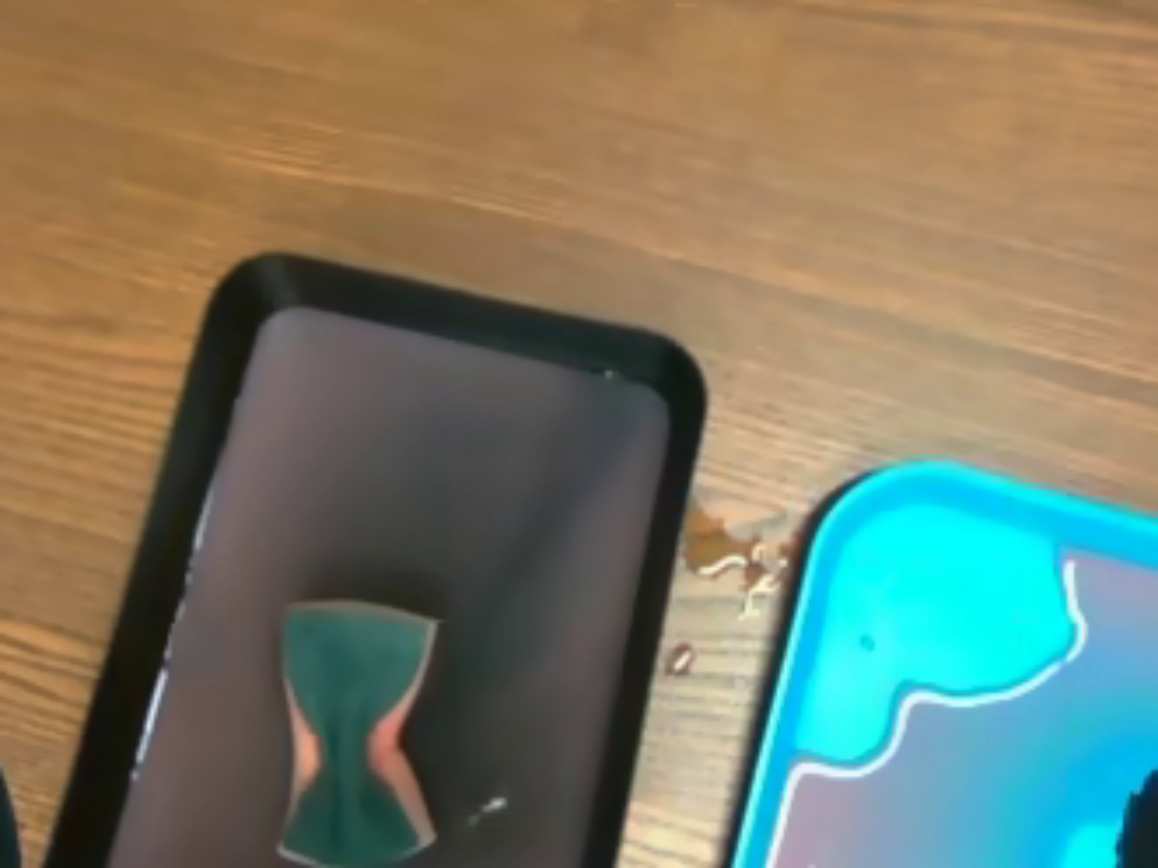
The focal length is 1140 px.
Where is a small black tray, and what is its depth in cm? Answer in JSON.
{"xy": [491, 516], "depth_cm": 44.1}
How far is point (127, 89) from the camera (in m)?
0.48
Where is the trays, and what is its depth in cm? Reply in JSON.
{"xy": [886, 624], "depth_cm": 43.5}
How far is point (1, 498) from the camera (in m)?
0.44
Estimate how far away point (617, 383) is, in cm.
45.2
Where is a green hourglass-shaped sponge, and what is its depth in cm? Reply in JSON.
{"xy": [358, 729], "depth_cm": 40.0}
